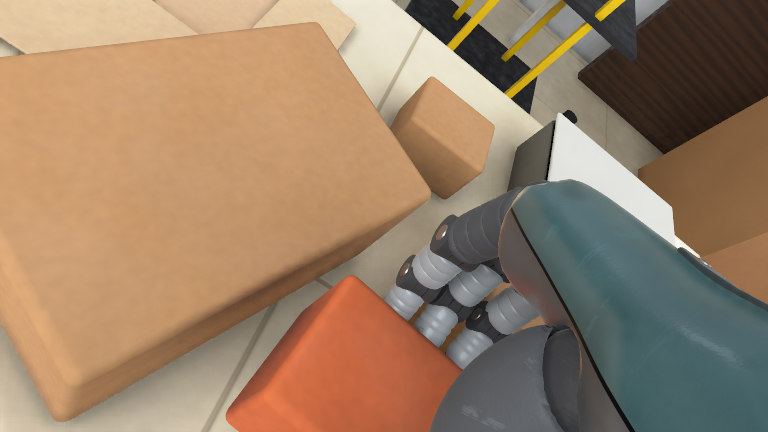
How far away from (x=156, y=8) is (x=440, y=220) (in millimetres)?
253

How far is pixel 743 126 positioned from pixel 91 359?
2.52m

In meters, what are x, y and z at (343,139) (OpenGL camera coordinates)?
(-0.021, 0.039, -0.260)

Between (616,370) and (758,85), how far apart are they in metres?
2.92

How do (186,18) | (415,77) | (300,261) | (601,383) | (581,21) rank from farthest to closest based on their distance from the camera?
1. (581,21)
2. (415,77)
3. (186,18)
4. (300,261)
5. (601,383)

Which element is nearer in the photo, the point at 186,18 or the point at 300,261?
the point at 300,261

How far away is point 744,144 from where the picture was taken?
6.616ft

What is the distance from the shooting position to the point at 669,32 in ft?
7.56

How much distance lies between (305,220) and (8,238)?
0.11 meters

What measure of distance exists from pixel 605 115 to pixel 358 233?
2657 millimetres

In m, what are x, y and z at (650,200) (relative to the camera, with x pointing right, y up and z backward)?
(0.257, 0.015, -0.487)

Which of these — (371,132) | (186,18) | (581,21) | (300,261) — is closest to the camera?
(300,261)

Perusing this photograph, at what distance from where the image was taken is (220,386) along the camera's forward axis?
261 mm

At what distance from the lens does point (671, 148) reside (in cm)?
271.8

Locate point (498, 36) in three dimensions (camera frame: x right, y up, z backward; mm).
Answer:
(531, 832, -2339)

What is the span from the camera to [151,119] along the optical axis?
0.21m

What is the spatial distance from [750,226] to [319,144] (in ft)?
6.62

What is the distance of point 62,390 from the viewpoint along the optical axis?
6.54 inches

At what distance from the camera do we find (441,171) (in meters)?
0.39

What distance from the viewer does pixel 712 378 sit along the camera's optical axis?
6.8 centimetres

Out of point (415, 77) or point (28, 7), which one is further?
point (415, 77)

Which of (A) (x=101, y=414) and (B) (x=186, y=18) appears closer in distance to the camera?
(A) (x=101, y=414)

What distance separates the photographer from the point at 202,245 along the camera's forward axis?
19.5cm
